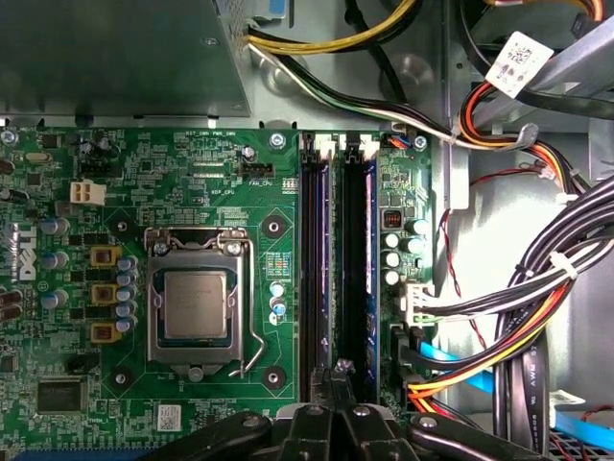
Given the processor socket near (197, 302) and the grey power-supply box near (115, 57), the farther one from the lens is the processor socket.
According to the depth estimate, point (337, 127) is 20.1 cm from the camera.
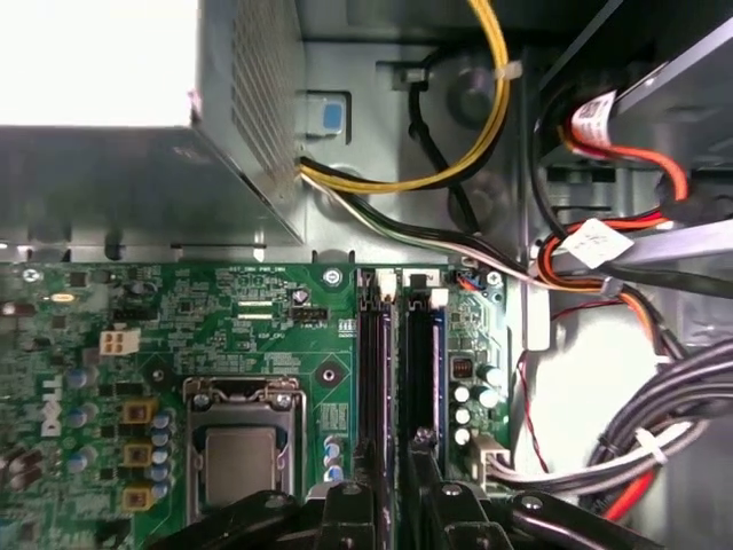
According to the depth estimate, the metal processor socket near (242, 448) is 19.4 cm from the camera.
